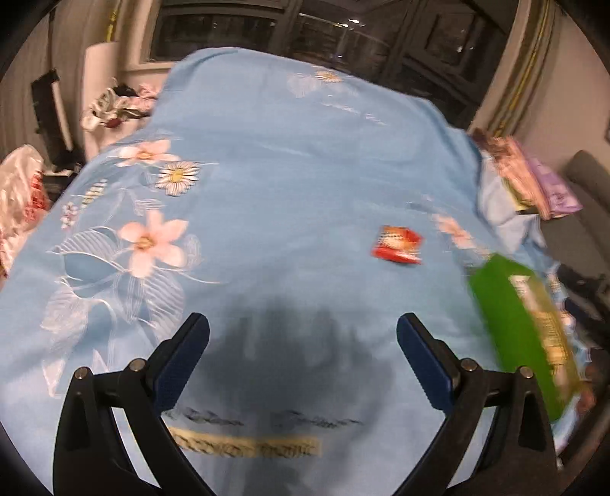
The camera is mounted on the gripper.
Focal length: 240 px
Question: How far is the point at (x=467, y=309) from where the picture was taken? (Unit: centimetres) Use a full sentence.
Answer: From where the picture was taken, the point at (x=467, y=309) is about 26.1 centimeters away.

Question: Tell me the distance from the camera to the point at (x=312, y=277). (Unit: centimetres) Use a full sentence.
Answer: The depth of the point at (x=312, y=277) is 23.0 centimeters.

Question: Which object lies further away from the lens, the point at (x=393, y=295) or the point at (x=178, y=377)? Use a full sentence.
Answer: Of the point at (x=393, y=295) and the point at (x=178, y=377), the more remote from the camera is the point at (x=393, y=295).

Question: The point at (x=312, y=277) and the point at (x=268, y=205): distance? (Unit: centimetres) Use a full sentence.
Answer: The actual distance between the point at (x=312, y=277) and the point at (x=268, y=205) is close to 11.4 centimeters.

Question: Estimate depth: the point at (x=227, y=285). (Unit: centimetres) Use a full sentence.
Answer: The camera sees the point at (x=227, y=285) at a depth of 19.6 centimeters.

Question: Which of the point at (x=268, y=205) or the point at (x=214, y=127) is the shorter distance from the camera? Use a full sentence.
Answer: Checking the point at (x=268, y=205) against the point at (x=214, y=127), the one with less depth is the point at (x=268, y=205).

